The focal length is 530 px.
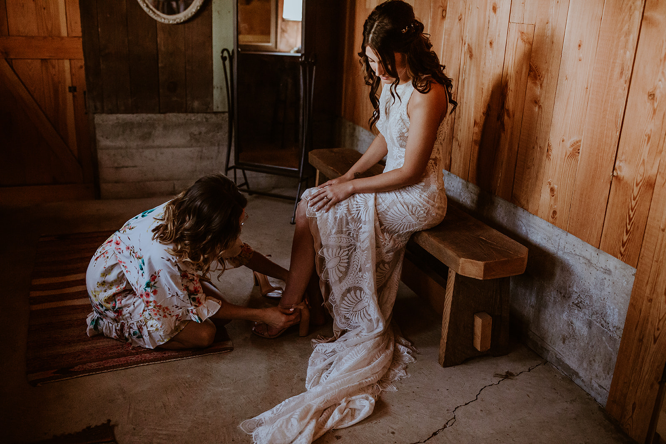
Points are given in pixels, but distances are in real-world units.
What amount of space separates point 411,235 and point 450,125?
77cm

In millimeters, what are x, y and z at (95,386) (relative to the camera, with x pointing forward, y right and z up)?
(1913, -855, -593)

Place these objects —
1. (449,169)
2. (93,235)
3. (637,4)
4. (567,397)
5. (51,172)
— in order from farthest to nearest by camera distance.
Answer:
1. (51,172)
2. (93,235)
3. (449,169)
4. (567,397)
5. (637,4)

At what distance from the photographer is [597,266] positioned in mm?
1877

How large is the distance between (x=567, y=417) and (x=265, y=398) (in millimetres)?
1066

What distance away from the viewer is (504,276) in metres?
1.91

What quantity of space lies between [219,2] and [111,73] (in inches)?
36.2

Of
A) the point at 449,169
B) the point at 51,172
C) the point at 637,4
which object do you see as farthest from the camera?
the point at 51,172

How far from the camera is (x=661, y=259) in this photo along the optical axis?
5.29 ft

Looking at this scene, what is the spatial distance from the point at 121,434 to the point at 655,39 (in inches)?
80.6

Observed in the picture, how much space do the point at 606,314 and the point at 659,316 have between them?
0.23 m

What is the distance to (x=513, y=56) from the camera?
7.18 feet

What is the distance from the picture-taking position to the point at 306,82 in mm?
3529

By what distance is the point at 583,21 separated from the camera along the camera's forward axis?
1.84 m

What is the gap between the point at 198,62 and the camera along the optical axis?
12.8 feet

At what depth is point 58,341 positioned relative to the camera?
2.16 meters

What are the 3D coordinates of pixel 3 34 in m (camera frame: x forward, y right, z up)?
(3.53, -2.19, 1.25)

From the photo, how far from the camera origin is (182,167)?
4.10 metres

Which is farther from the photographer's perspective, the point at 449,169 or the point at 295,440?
the point at 449,169

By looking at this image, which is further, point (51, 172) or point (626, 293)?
point (51, 172)

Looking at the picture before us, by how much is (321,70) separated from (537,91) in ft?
7.35

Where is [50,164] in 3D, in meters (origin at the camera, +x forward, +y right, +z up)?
(3.95, -2.10, 0.43)

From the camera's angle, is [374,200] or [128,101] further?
[128,101]
